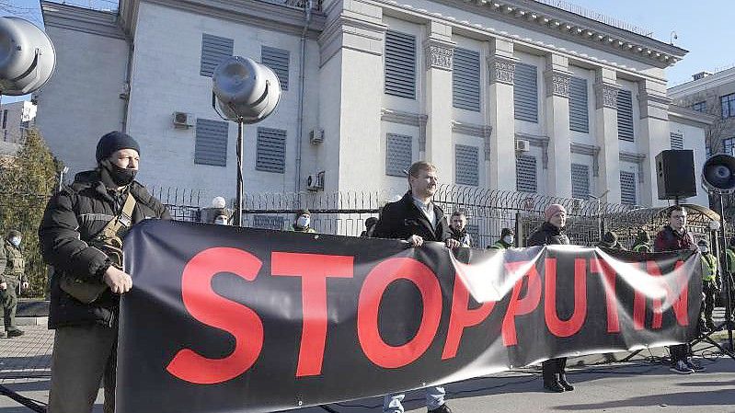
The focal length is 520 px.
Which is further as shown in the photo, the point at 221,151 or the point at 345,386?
the point at 221,151

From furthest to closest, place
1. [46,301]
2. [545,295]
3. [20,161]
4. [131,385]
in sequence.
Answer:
[20,161], [46,301], [545,295], [131,385]

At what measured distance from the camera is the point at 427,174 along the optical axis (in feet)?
14.5

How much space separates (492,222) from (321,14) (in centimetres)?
1152

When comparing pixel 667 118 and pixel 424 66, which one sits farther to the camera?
pixel 667 118

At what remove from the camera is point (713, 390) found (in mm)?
5520

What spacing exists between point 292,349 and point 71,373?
49.8 inches

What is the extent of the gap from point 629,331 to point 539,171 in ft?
67.9

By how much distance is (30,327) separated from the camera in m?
10.0

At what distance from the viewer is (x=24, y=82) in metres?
4.82

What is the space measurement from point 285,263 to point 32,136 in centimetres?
1650

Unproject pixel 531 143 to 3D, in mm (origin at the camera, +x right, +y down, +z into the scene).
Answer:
(7939, -3078, 25250)

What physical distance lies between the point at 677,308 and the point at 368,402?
12.7ft

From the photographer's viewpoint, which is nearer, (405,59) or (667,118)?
(405,59)

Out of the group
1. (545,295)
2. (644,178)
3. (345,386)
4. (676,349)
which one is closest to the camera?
(345,386)

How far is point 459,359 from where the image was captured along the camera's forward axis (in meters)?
4.23

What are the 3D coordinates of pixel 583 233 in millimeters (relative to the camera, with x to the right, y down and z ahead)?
(6217, 767, 14977)

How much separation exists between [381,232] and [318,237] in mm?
933

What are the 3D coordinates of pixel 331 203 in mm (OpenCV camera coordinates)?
(-1400, -108, 20328)

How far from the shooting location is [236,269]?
10.9ft

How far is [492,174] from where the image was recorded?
23.6 metres

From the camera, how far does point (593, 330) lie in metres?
5.31

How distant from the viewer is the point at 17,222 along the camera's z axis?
1380cm
